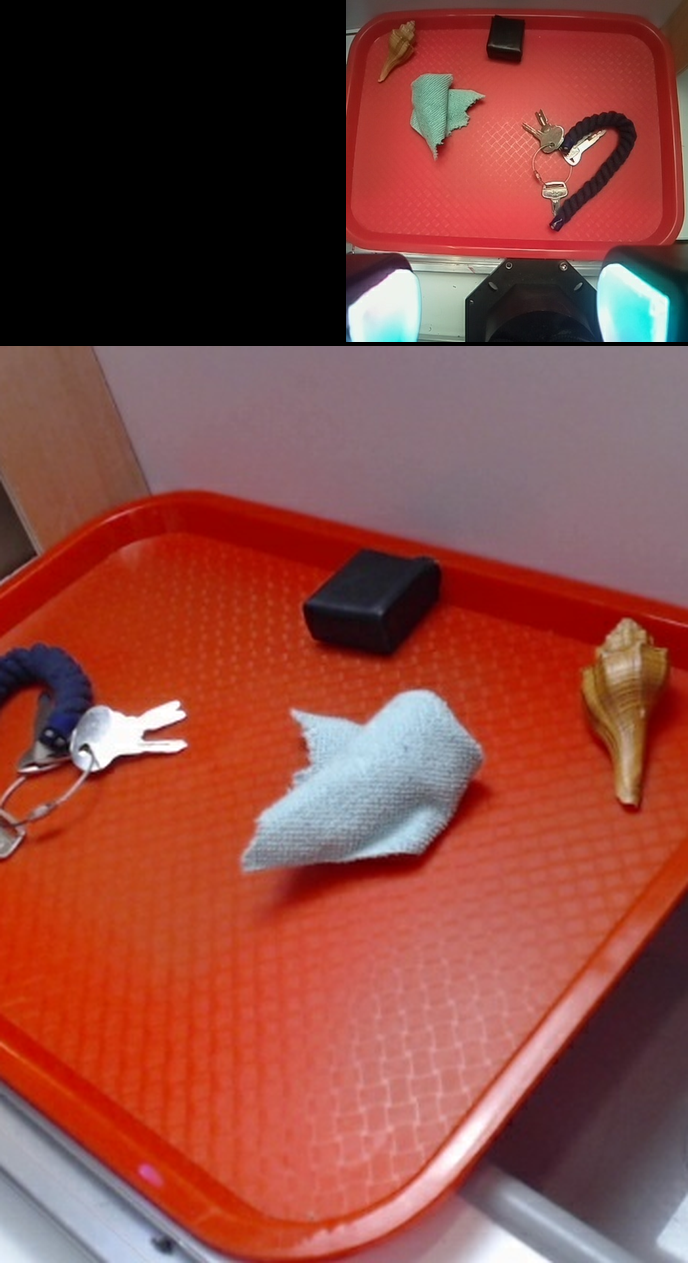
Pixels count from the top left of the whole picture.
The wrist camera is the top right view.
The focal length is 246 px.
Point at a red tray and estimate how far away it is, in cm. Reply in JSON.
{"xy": [495, 222], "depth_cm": 28.9}
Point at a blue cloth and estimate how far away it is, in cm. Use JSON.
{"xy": [439, 111], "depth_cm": 27.8}
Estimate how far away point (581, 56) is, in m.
0.30
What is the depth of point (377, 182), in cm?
30.0
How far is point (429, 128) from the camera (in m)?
0.27
